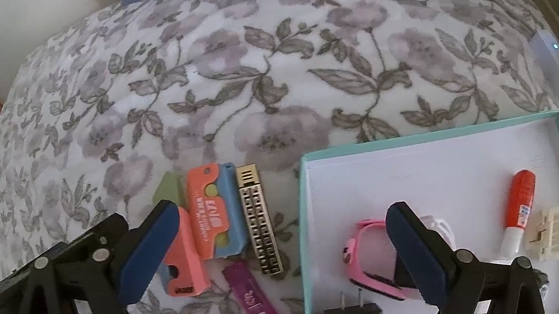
Tell me which of the purple strip near (260, 309) and the box near (430, 168) is more distant from the lens.
The box.
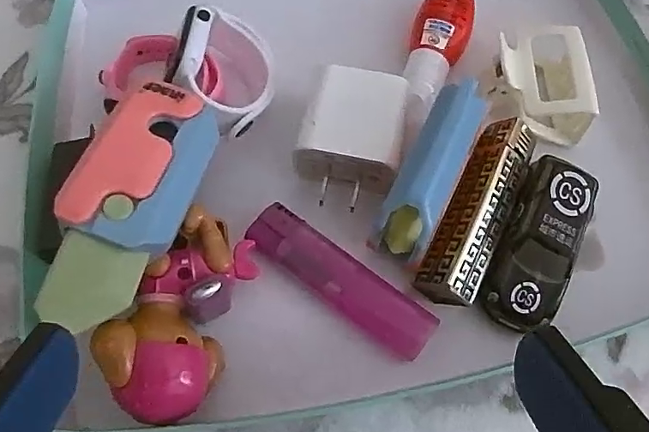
Tell me which of the red-capped tube near (441, 24) and the white charger near (351, 131) is more distant from the lens.
The red-capped tube.
